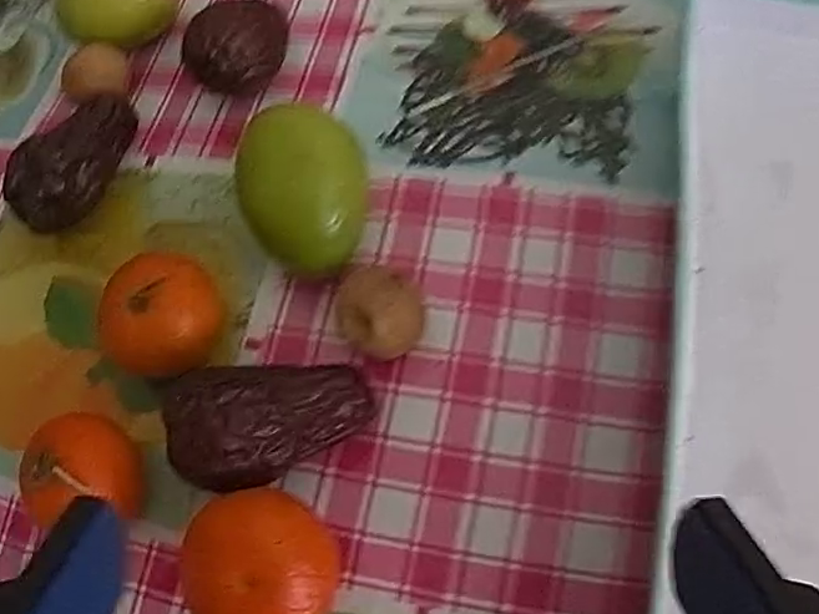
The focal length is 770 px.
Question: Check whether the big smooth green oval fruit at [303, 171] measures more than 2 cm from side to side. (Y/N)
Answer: Y

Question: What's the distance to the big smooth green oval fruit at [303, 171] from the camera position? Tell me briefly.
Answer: Around 21 cm.

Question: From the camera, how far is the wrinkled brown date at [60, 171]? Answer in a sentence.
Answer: Its depth is about 23 cm.

